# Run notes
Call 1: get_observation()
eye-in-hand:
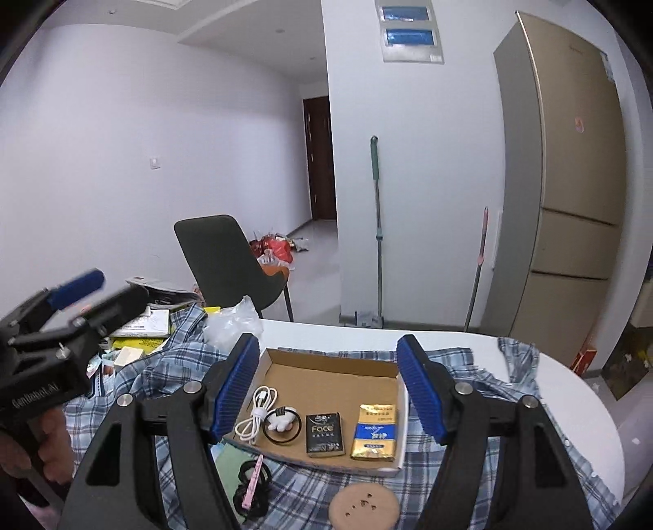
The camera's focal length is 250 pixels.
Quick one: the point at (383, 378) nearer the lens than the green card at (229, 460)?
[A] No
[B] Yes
A
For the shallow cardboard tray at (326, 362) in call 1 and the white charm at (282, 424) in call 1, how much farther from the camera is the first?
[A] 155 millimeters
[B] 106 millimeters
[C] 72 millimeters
B
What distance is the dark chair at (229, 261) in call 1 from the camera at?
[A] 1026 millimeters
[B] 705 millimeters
A
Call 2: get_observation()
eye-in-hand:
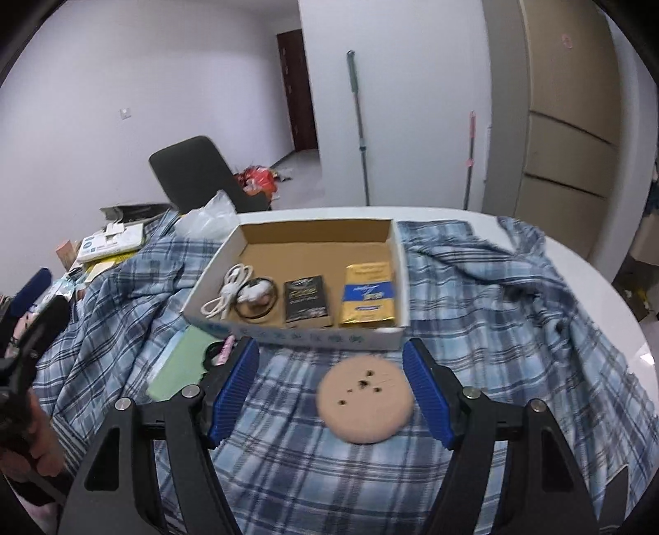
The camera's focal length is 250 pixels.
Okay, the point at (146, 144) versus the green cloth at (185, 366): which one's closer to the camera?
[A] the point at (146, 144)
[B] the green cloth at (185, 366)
B
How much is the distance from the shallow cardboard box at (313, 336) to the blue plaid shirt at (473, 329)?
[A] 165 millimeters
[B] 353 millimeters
A
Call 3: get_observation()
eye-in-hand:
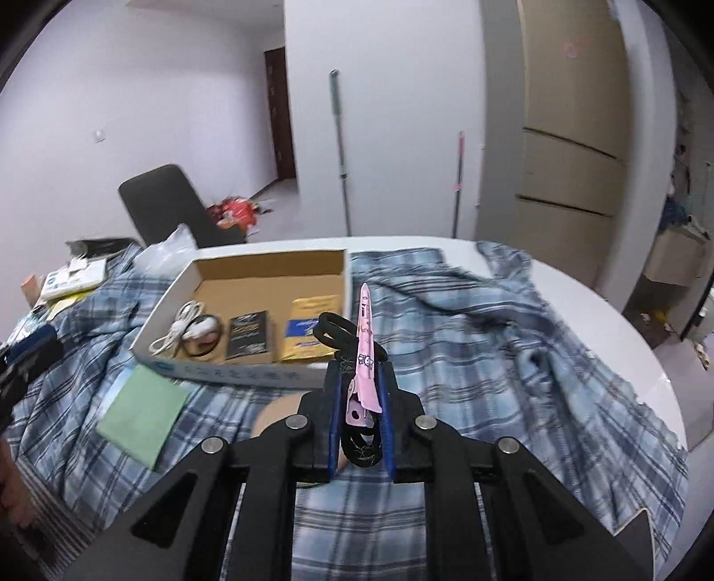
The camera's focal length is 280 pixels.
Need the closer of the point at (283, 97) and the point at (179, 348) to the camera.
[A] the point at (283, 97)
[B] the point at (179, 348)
B
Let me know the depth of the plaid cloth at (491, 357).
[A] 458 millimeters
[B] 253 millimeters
B
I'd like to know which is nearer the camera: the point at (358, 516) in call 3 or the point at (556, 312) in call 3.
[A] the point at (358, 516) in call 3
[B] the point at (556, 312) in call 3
A
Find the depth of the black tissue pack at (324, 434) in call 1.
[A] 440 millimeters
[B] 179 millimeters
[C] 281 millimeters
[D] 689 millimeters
C
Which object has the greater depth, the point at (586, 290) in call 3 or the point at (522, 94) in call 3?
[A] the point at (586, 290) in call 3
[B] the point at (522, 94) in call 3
B
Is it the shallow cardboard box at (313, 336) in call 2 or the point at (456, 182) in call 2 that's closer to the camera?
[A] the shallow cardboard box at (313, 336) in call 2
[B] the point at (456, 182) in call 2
A
